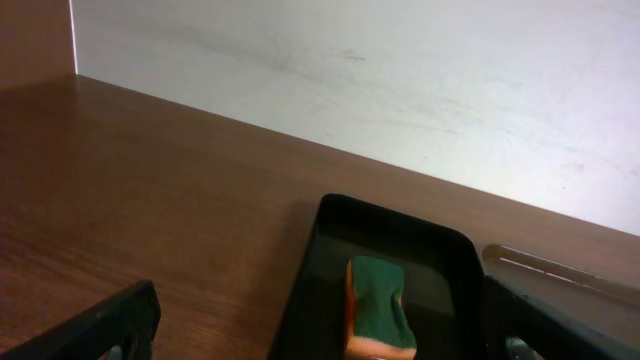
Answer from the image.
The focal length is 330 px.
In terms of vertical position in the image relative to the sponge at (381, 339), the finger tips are further up.
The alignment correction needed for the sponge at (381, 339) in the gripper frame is 4.8 centimetres right and 15.5 centimetres down.
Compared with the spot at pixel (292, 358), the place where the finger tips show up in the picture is higher.
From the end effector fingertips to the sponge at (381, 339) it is 19.3 centimetres.
